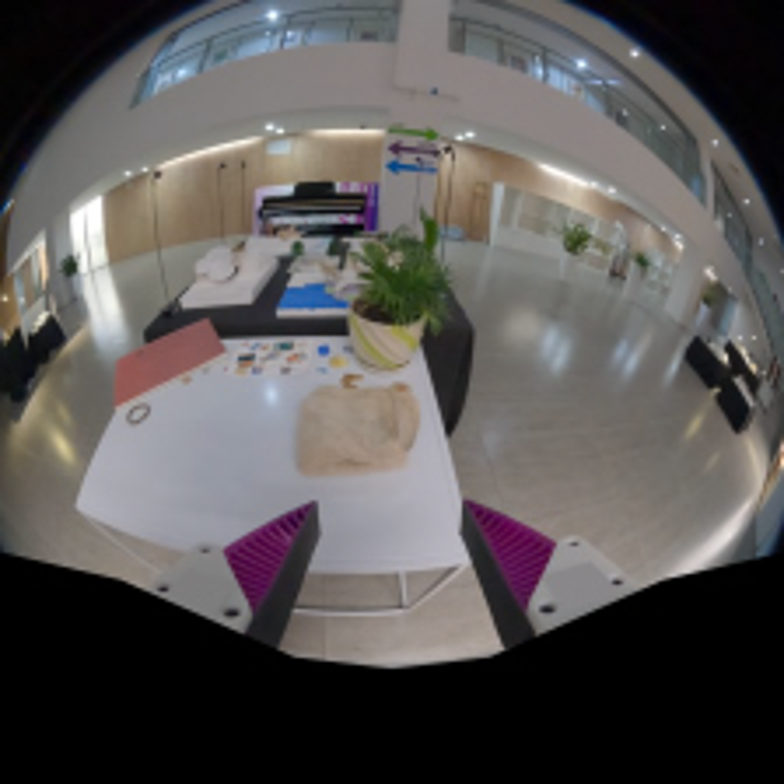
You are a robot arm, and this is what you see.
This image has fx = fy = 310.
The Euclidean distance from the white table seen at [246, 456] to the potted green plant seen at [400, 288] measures 0.444 m.
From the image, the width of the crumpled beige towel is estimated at 0.234 m.
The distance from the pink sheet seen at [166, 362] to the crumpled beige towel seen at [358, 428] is 0.603 m.
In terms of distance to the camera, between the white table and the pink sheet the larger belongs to the pink sheet.
